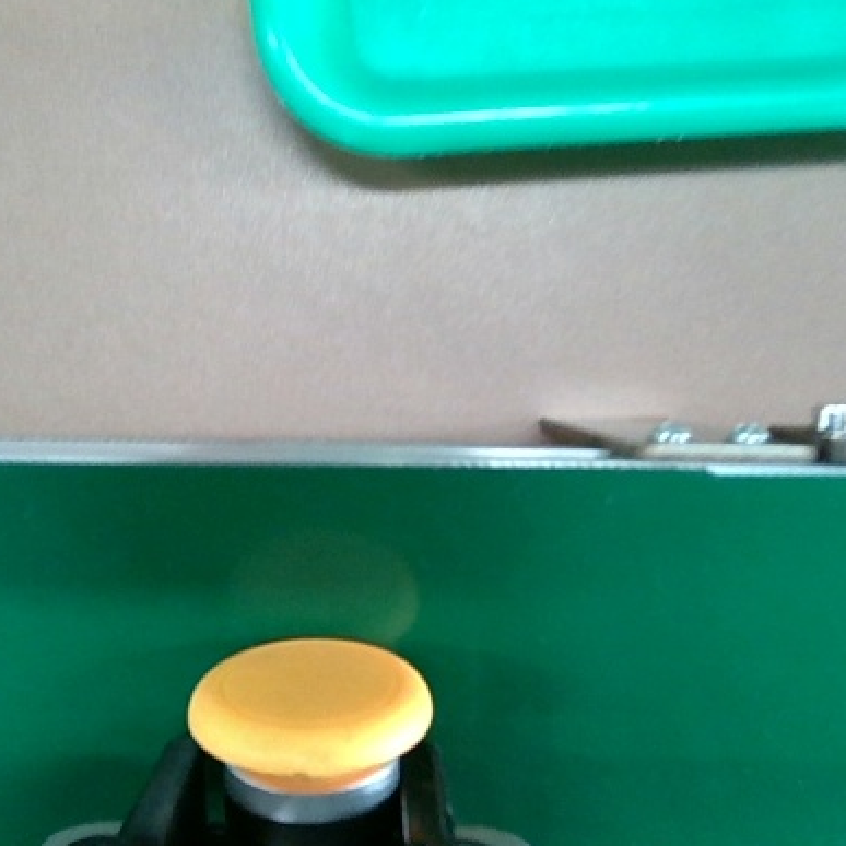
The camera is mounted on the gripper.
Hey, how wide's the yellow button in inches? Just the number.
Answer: 1.1
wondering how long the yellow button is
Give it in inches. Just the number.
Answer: 1.6
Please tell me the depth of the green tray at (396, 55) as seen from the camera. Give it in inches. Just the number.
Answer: 7.9
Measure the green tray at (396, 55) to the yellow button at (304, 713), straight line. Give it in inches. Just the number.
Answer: 6.1
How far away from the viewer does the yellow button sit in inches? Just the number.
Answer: 5.4
